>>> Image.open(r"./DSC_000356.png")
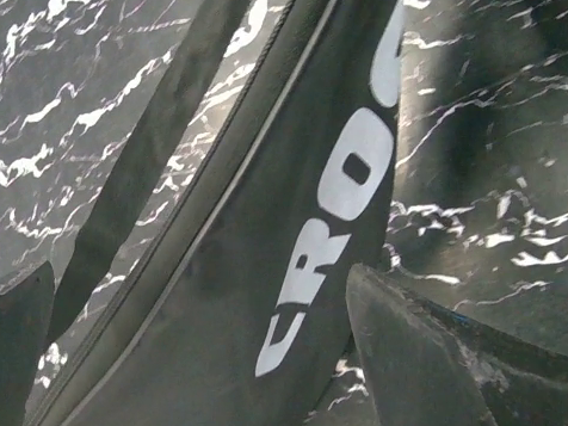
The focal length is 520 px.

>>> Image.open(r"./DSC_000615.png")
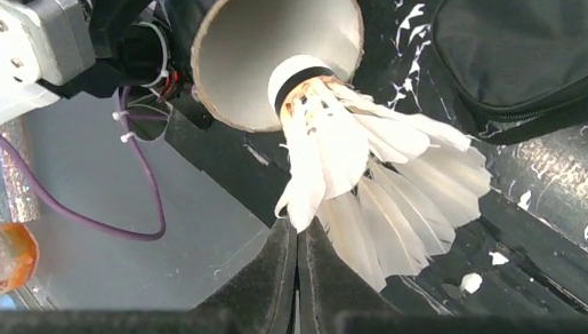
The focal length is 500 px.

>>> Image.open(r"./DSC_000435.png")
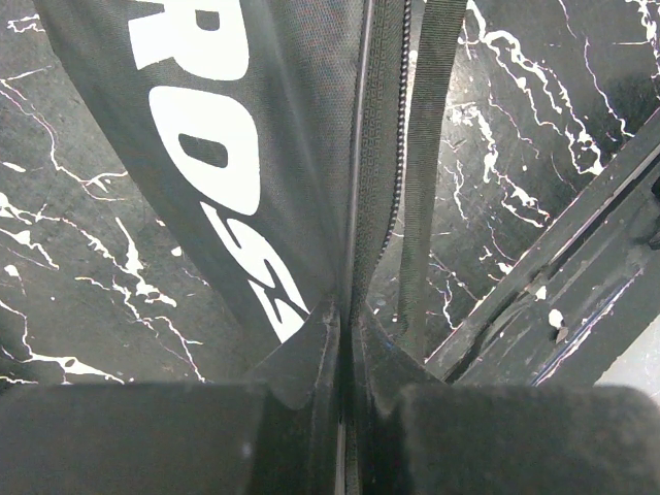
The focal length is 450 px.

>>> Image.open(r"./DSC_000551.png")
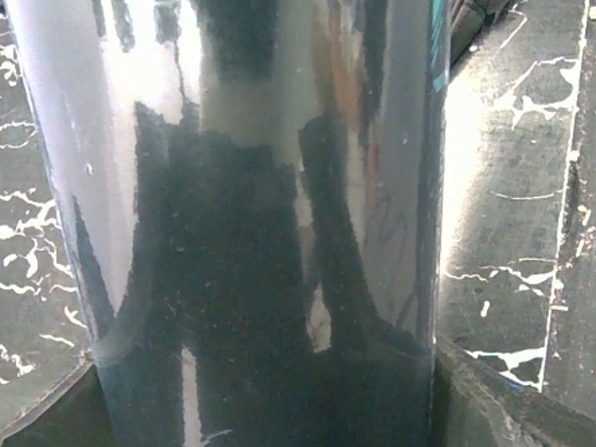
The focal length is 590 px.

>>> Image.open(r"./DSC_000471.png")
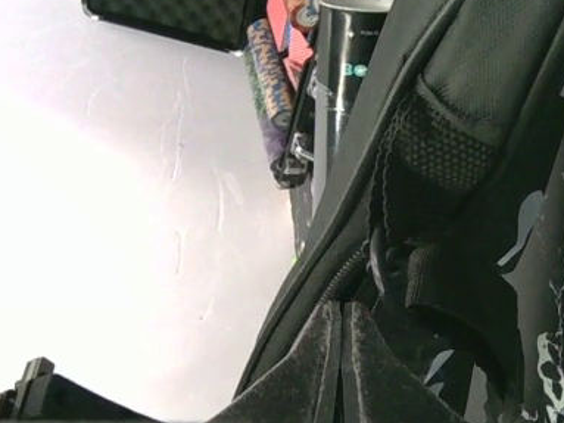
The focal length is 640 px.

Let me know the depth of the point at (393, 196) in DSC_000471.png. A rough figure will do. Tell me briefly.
Estimated at 15 cm.

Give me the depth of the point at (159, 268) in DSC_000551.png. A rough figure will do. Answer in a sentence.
It's 8 cm away.

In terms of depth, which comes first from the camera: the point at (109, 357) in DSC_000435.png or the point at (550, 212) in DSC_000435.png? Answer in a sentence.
It looks like the point at (109, 357) in DSC_000435.png is nearer.

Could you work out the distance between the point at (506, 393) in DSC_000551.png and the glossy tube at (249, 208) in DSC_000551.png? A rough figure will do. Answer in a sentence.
My estimate is 6 cm.

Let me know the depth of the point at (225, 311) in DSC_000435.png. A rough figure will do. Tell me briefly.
Roughly 30 cm from the viewpoint.

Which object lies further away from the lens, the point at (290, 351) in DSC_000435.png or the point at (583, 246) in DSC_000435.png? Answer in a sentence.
The point at (583, 246) in DSC_000435.png is further away.

